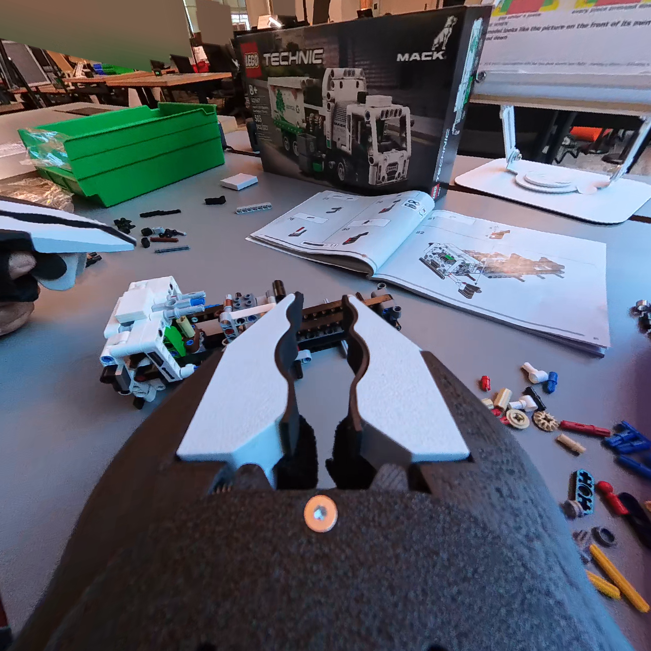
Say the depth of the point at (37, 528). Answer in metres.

The depth is 0.15 metres.

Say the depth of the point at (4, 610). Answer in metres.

The depth is 0.13 metres.

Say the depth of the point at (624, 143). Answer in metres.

The depth is 2.58 metres.

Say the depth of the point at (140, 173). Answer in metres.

The depth is 0.49 metres.

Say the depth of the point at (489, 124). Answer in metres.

The depth is 1.11 metres.

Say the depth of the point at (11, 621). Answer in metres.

The depth is 0.13 metres.

